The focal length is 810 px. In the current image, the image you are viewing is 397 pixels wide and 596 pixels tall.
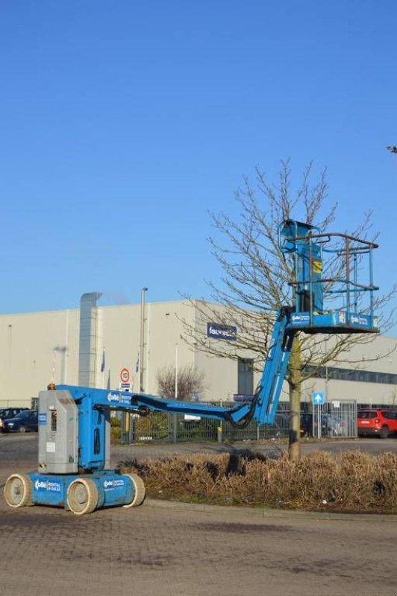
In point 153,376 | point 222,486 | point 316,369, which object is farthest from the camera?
point 153,376

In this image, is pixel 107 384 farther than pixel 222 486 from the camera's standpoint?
Yes

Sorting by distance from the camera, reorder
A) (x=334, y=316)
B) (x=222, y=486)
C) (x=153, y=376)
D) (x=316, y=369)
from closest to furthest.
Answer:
1. (x=334, y=316)
2. (x=222, y=486)
3. (x=316, y=369)
4. (x=153, y=376)

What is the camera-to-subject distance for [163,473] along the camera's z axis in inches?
623

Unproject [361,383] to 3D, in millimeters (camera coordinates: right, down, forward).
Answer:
(14343, 7516, 71312)

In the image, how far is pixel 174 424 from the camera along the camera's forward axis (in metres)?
34.4

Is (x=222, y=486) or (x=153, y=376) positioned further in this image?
(x=153, y=376)

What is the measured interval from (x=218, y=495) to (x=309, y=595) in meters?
6.66

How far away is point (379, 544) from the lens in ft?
35.3

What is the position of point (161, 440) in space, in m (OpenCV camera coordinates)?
(-1.54, 5.94, 33.72)

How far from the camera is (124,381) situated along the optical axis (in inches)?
1352

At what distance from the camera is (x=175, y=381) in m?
53.4

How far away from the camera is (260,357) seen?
19.6 metres

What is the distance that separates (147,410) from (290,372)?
4356mm

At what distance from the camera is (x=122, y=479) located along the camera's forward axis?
1358 centimetres

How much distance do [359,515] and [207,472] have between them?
11.3 feet

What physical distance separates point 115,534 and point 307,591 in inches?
152

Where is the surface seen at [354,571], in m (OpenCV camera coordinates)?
(1.74, 3.05, 9.03)

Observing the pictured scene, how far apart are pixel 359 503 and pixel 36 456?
49.3ft

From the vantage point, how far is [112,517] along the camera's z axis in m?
12.7

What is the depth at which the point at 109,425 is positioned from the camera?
13945 millimetres

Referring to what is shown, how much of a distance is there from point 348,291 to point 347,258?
0.80 metres

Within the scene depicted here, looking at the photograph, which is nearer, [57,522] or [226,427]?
[57,522]
